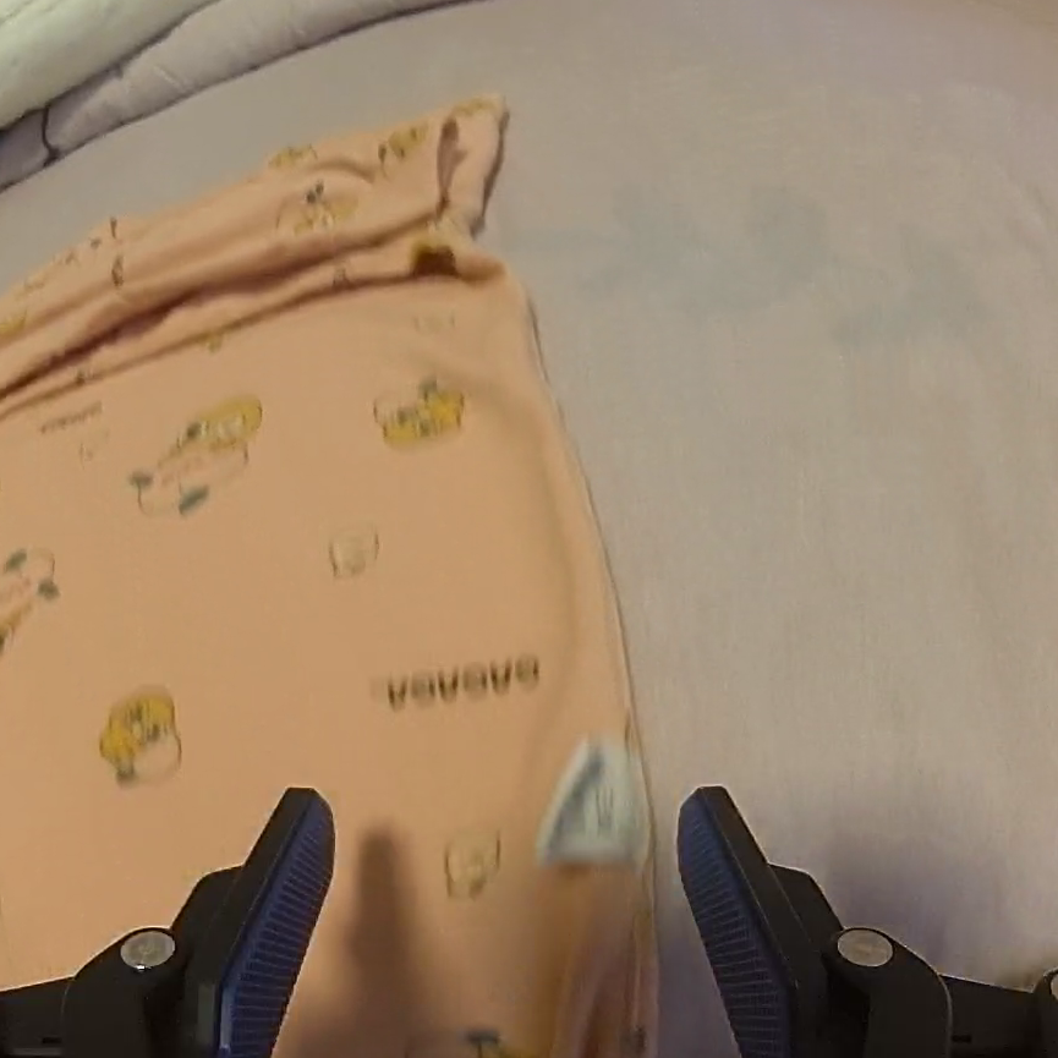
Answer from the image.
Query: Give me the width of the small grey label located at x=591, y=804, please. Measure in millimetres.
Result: About 17 millimetres.
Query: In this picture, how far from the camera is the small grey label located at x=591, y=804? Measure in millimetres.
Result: Around 126 millimetres.
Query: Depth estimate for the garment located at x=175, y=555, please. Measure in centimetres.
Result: Somewhere near 19.1 centimetres.
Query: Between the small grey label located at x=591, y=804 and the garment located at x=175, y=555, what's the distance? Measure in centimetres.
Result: Just about 13.3 centimetres.
